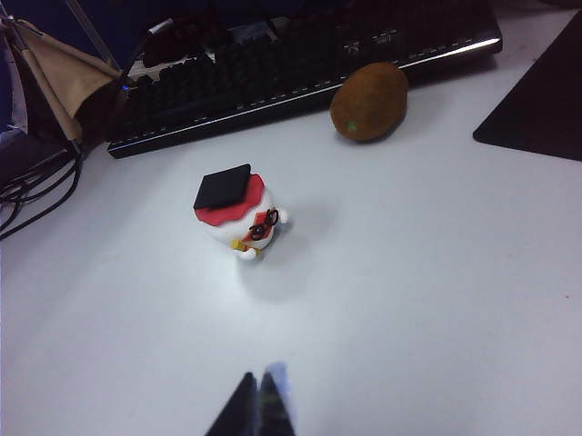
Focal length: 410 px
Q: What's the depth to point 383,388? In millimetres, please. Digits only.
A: 205
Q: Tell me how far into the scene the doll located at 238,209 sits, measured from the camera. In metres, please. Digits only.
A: 0.269
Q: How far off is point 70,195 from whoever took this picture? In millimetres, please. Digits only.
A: 480
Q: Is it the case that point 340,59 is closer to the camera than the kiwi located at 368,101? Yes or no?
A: No.
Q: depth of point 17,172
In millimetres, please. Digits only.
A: 555
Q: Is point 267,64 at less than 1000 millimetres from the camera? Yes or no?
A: Yes.
